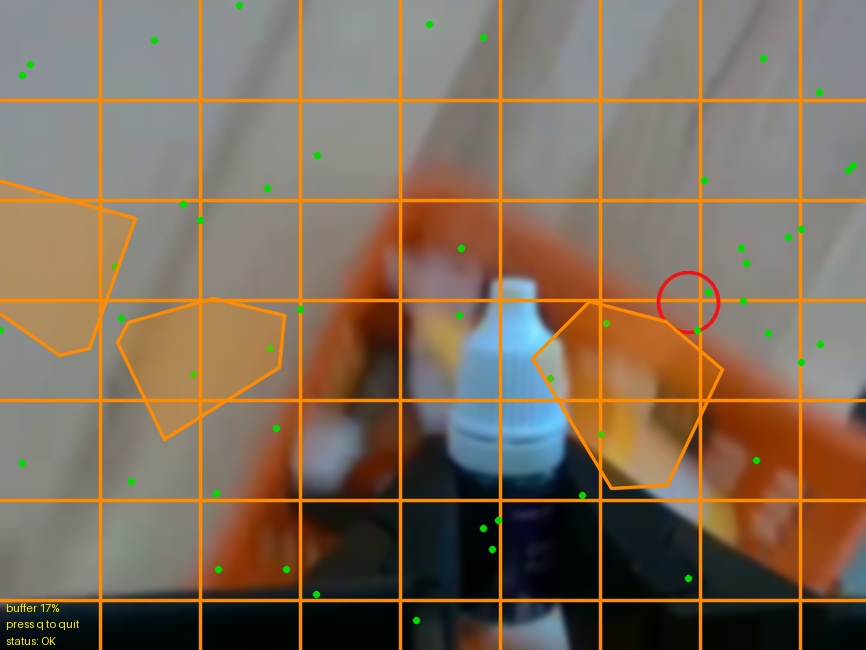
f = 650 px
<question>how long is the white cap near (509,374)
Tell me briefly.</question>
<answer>26 mm.</answer>
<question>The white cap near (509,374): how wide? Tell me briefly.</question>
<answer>Maybe 15 mm.</answer>
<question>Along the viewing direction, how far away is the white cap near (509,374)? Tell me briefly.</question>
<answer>About 85 mm.</answer>
